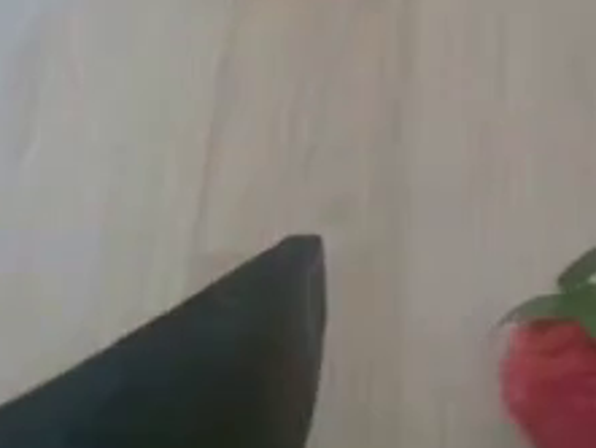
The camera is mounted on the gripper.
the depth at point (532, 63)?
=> 18.0cm
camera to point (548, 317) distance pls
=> 13.9cm
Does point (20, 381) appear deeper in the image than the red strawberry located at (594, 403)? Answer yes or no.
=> yes
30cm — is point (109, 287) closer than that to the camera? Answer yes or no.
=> yes
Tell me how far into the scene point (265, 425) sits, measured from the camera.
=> 8.7cm
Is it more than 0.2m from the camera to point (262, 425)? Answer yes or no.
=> no
